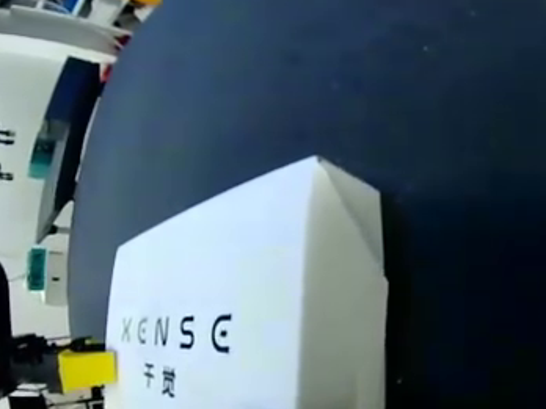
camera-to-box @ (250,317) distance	10.8 cm
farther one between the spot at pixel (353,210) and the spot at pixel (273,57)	the spot at pixel (273,57)
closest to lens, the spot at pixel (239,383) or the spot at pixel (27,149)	the spot at pixel (239,383)
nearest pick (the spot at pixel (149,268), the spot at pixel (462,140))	the spot at pixel (462,140)
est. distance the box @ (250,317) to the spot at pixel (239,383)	2.4 cm
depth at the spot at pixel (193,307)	13.3 cm
